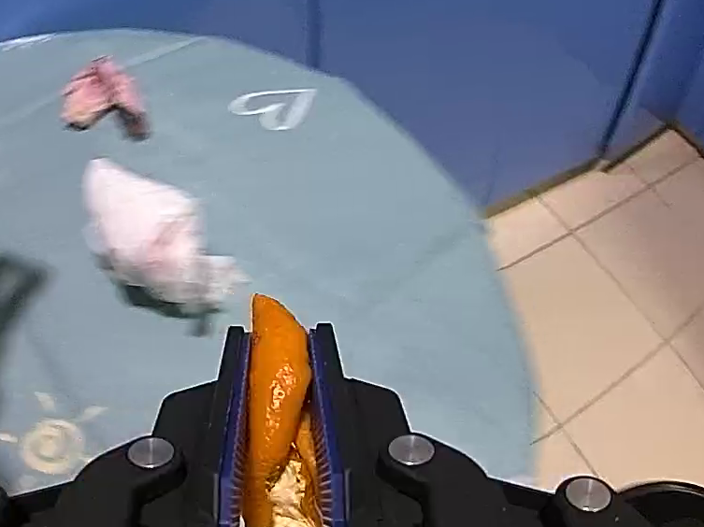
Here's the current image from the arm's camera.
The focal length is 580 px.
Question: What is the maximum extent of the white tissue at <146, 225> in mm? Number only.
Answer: 77

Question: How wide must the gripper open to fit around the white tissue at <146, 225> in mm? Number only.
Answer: 45

